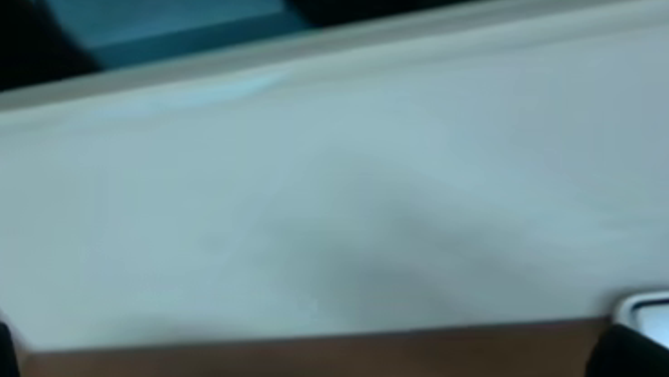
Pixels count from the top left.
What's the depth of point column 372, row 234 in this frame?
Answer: ~24.7 in
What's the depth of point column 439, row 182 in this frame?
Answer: ~22.5 in
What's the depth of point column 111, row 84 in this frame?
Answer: ~21.4 in
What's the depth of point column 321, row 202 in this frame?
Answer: ~23.8 in
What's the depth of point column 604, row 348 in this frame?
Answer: ~3.8 in
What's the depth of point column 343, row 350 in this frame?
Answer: ~28.5 in
